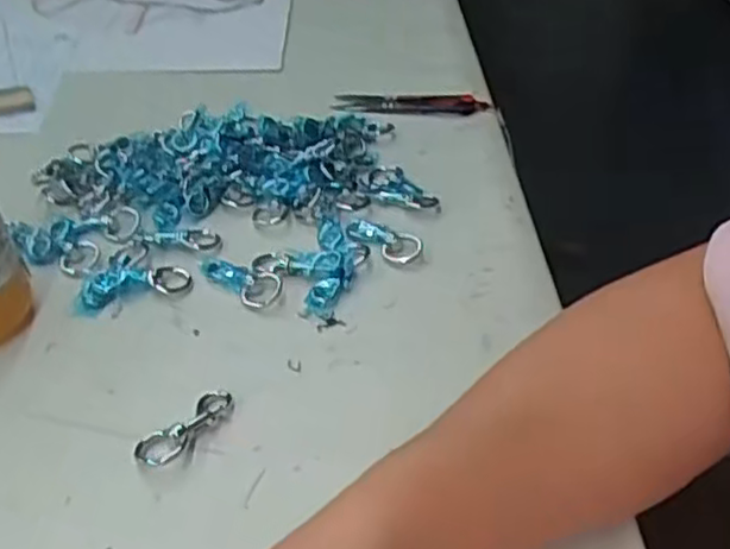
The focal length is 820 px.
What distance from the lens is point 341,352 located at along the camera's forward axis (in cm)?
40.0

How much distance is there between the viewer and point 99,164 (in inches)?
21.23

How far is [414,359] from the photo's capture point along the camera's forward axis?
1.308 ft

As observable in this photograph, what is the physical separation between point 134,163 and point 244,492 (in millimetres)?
274

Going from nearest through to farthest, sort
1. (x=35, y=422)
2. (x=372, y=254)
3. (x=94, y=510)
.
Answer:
(x=94, y=510) < (x=35, y=422) < (x=372, y=254)

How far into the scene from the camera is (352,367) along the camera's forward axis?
39.2cm

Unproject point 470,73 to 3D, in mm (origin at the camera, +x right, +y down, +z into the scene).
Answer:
(93, -178, 720)

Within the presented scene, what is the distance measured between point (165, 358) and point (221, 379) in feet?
0.11

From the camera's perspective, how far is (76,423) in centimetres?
36.4

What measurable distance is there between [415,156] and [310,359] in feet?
0.69

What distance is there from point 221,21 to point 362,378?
0.52 meters

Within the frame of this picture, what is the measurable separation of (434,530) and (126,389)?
19.1cm

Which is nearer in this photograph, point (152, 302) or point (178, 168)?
point (152, 302)

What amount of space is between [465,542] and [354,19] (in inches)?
23.71

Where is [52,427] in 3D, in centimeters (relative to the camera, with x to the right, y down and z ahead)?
(-13.8, 6.8, 36.1)

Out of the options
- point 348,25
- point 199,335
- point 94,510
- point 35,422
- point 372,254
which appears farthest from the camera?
point 348,25

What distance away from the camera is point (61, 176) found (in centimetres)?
52.1

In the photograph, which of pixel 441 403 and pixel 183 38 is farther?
pixel 183 38

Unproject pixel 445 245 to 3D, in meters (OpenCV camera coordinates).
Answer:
(0.046, -0.017, 0.465)

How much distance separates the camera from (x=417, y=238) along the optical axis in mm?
464

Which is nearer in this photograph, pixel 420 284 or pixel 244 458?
pixel 244 458

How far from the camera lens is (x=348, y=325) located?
0.41 meters

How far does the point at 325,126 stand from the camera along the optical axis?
0.54 meters
